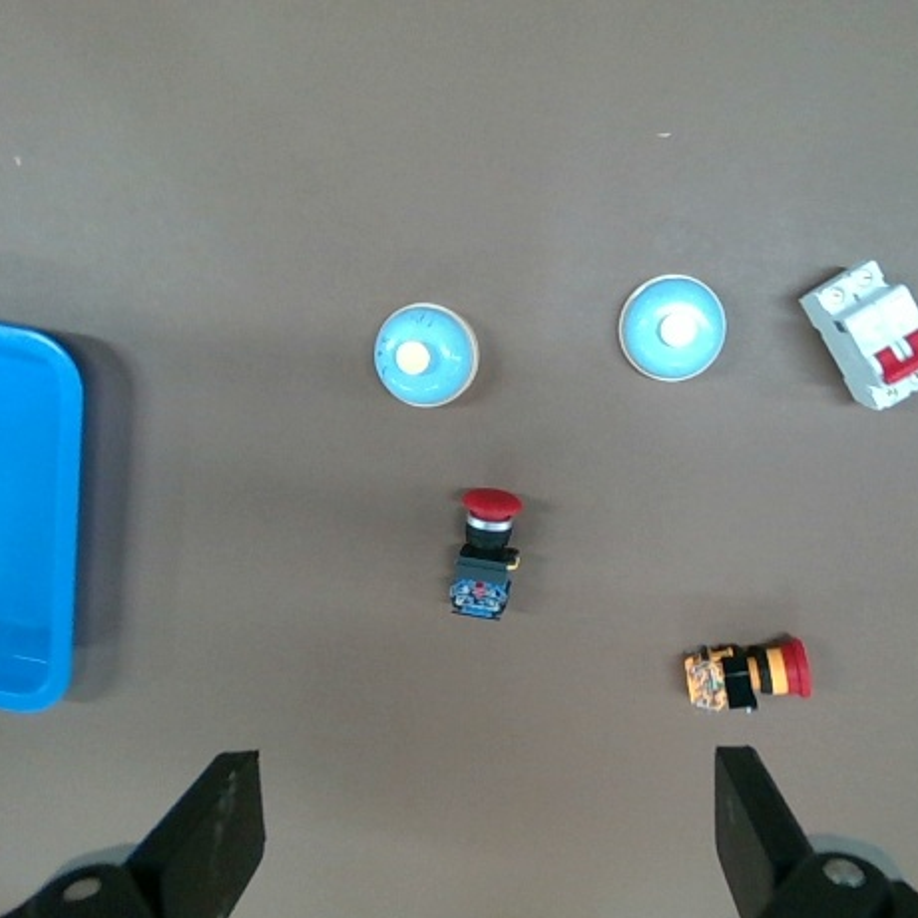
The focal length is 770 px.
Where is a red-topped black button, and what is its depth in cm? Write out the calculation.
Pixel: (486, 502)
Endpoints: (464, 504), (522, 504)
Size in pixels = 522 - 464 = 58 px
Actual size ≈ 3.6 cm
Distance from the camera = focal length × actual size / size in pixels = 770 × 3.6 / 58 = 47.8 cm
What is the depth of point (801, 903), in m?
0.10
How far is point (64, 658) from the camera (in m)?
0.52
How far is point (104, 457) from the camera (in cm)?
51.8
